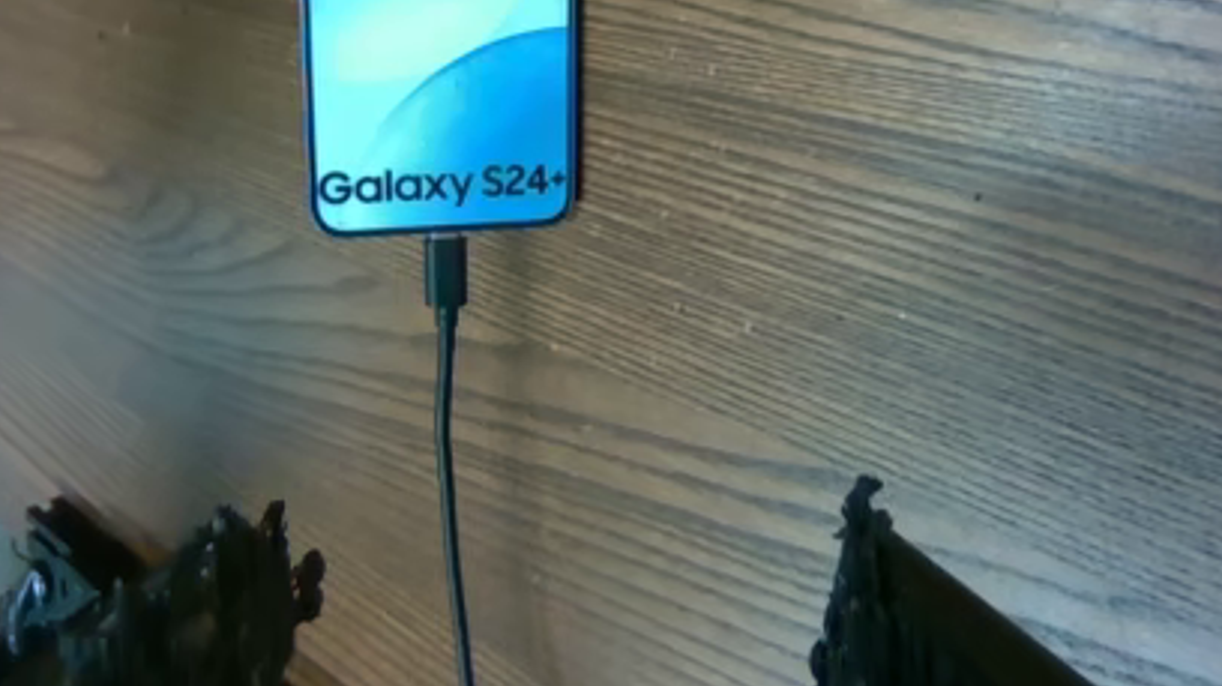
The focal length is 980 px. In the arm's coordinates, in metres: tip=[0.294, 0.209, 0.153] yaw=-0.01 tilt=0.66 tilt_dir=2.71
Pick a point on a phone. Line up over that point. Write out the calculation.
Phone: at (441, 34)
Where the gripper would land: (982, 265)
Error right in the image ≈ -0.139 m
Error up in the image ≈ 0.053 m
Image right, in the arm's axes = (cos(yaw), sin(yaw)) = (cos(-0.01), sin(-0.01)) = (1.000, -0.010)
Image up, in the arm's axes = (-sin(yaw), cos(yaw)) = (0.010, 1.000)
Move = error right · image right + error up · image up = -0.139 · (1.000, -0.010) + 0.053 · (0.010, 1.000) = (-0.138, 0.054) m
Goal = tip + move = (0.294, 0.209) + (-0.138, 0.054) = (0.156, 0.263) m
Length of the move = √((-0.138)² + 0.054²) = 0.148 m
Lined up already (within 0.02 m)? 0.148 ≥ 0.02, so no
